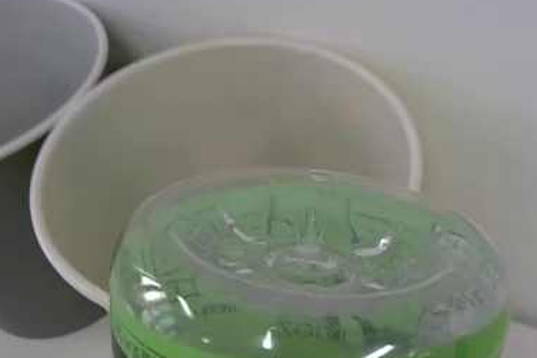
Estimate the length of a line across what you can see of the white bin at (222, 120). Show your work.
True size: about 20.7 cm
Edges: (32, 218), (386, 85)
Size in pixels = sqrt((386 - 32)^2 + (218 - 85)^2) = 378 px
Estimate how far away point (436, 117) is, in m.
0.358
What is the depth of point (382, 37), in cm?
33.1
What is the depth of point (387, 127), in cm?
32.9
